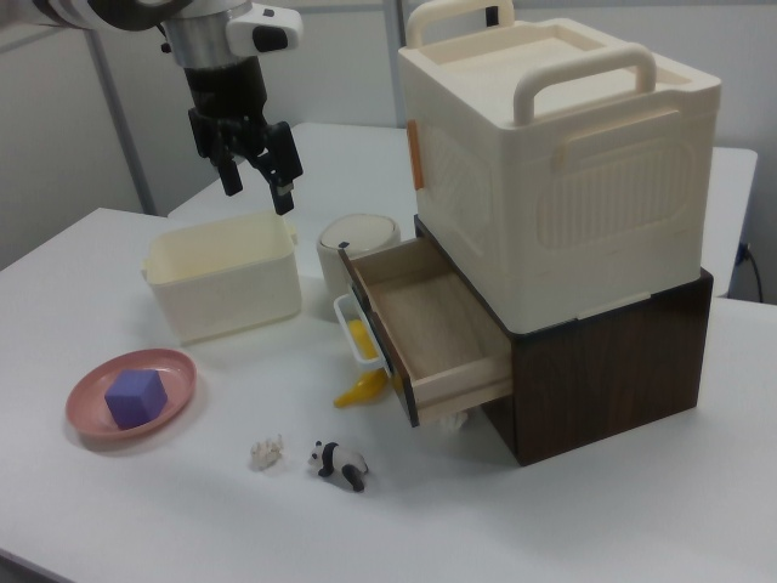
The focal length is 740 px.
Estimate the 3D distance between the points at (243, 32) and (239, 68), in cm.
4.2
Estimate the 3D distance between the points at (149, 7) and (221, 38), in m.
0.09
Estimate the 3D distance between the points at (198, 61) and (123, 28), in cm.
9.3
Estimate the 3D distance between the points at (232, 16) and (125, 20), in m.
0.11
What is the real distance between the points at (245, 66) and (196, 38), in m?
0.06
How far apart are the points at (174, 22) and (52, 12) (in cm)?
10.3
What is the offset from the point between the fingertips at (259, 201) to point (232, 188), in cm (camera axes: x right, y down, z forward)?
-3.5, -1.7, 2.1
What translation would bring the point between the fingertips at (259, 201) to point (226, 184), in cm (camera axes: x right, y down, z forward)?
-4.0, -2.1, 1.2
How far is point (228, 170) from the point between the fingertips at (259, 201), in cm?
5.2
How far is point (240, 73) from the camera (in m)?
0.72
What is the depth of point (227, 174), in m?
0.85
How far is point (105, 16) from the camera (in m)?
0.61
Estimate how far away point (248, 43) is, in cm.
70.3
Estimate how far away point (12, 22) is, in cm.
65.4
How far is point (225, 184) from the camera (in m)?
0.85
